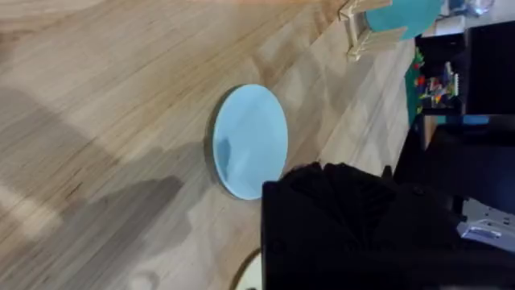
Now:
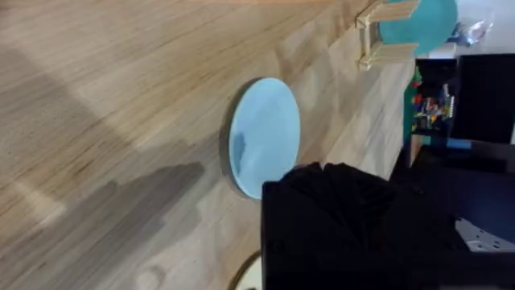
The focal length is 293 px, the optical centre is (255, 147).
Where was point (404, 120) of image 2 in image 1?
[408, 103]
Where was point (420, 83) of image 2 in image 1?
[422, 64]
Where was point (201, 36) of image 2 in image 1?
[174, 56]
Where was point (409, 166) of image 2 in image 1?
[424, 147]
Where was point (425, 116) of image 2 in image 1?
[429, 97]
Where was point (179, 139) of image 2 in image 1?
[163, 153]
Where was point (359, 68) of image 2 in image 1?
[348, 59]
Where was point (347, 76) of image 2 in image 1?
[335, 70]
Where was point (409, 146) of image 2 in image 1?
[423, 127]
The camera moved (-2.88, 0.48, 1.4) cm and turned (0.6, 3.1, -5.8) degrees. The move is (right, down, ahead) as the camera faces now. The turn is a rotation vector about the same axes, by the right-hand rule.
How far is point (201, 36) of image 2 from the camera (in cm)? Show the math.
Same point in image 1: (174, 56)
Lens distortion: small
Without the rotation = (174, 56) rotated by (-0.6, -3.1, 5.8) degrees = (167, 49)
Disparity in x = 167 − 201 = -34 px
Pixels from centre = 167 − 255 = -88 px
Depth = (focal length × move right − pixels from centre × move ahead) ÷ disparity = (293 × (-2.88) − (-88) × 1.4) ÷ (-34) = (-843.84 − (-123.2)) ÷ (-34) = -720.64 ÷ (-34) = 21.2 cm
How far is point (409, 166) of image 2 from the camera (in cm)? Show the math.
Same point in image 1: (424, 147)
Lens distortion: small
Without the rotation = (424, 147) rotated by (-0.6, -3.1, 5.8) degrees = (403, 166)
Disparity in x = 403 − 409 = -6 px, too small to triangulate
Depth by eye ≈ 199.7 cm
